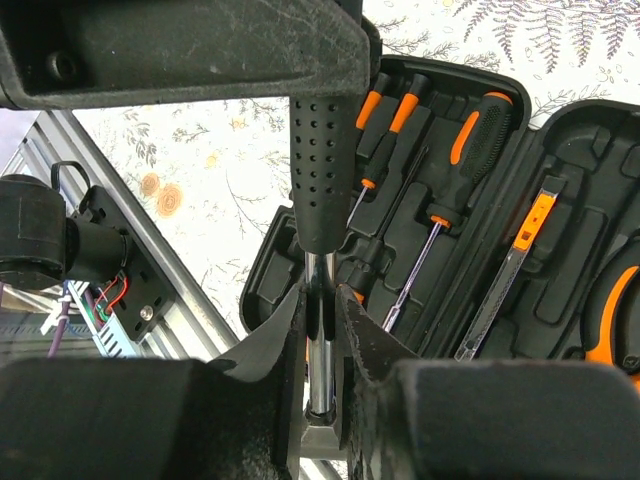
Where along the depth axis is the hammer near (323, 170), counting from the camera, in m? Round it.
0.10 m.
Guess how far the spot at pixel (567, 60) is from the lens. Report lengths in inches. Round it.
11 in.
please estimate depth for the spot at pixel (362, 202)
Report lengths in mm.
302 mm.
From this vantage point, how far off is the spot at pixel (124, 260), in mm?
413 mm.
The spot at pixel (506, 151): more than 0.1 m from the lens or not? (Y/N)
Y.
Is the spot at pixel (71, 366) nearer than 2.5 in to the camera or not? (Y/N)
Y.
